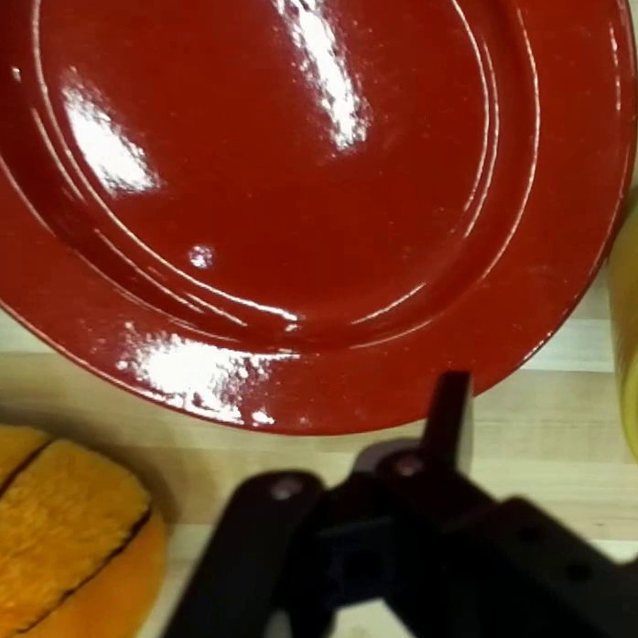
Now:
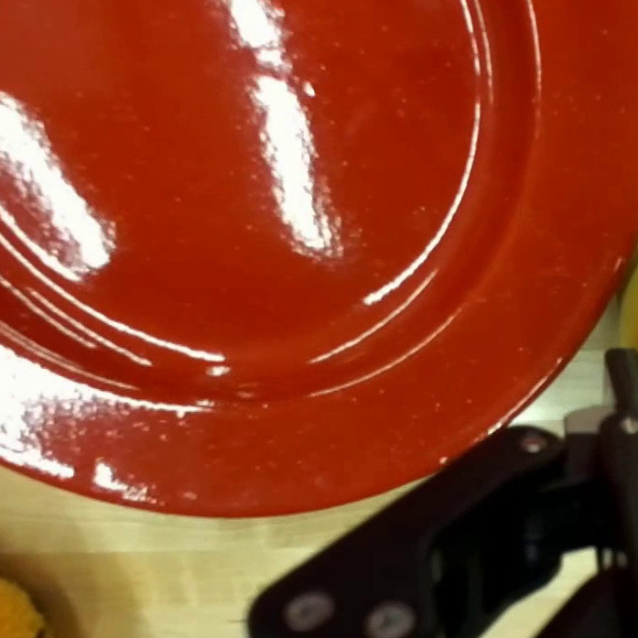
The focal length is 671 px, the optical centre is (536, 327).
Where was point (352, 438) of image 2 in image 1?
[384, 381]
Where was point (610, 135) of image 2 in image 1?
[589, 165]
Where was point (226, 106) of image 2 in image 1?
[286, 125]
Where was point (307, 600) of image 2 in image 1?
on the gripper
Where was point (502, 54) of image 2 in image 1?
[506, 93]
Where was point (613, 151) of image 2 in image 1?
[591, 178]
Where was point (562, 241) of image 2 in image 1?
[549, 243]
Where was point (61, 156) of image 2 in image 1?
[158, 159]
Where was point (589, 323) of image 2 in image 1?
[567, 306]
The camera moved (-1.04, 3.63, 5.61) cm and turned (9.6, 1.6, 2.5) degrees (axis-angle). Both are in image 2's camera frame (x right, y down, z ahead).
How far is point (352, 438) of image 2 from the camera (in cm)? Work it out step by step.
Match in image 1: (384, 381)
Lens distortion: small
Corrected for the turn = (384, 381) rotated by (-9.6, -1.6, -2.5) degrees = (364, 505)
Disparity in y = 505 - 438 = 67 px
Pixels from centre = 505 - 327 = 178 px
Depth = (focal length * move down - pixels from centre * move ahead) / disparity = (671 * 3.63 - 178 * 5.61) / 67 = (2435.73 - 998.58) / 67 = 1437.15 / 67 = 21.5 cm
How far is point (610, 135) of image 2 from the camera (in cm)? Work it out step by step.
Match in image 1: (589, 165)
Lens distortion: small
Corrected for the turn = (589, 165) rotated by (-9.6, -1.6, -2.5) degrees = (565, 279)
Disparity in y = 279 - 135 = 144 px
Pixels from centre = 279 - 327 = -48 px
Depth = (focal length * move down - pixels from centre * move ahead) / disparity = (671 * 3.63 - (-48) * 5.61) / 144 = (2435.73 - (-269.28)) / 144 = 2705.01 / 144 = 18.8 cm
